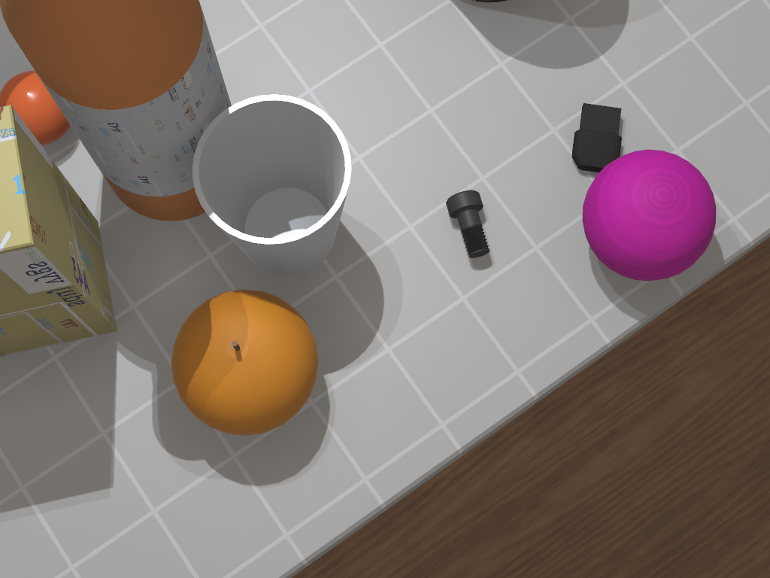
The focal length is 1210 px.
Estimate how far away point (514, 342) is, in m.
0.633
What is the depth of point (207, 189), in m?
0.569
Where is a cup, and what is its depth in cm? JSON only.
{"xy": [274, 181], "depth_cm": 64.2}
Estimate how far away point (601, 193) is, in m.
0.599
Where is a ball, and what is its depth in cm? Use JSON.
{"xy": [649, 215], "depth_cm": 58.4}
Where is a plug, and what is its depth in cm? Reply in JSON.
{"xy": [597, 138], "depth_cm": 65.1}
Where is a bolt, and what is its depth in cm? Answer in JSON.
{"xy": [469, 220], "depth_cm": 63.5}
